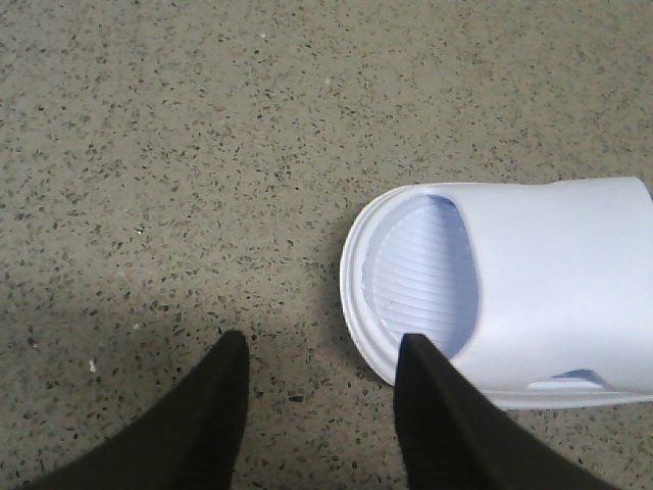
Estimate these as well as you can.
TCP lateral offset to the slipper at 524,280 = 7.4 cm right
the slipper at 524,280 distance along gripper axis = 6.9 cm
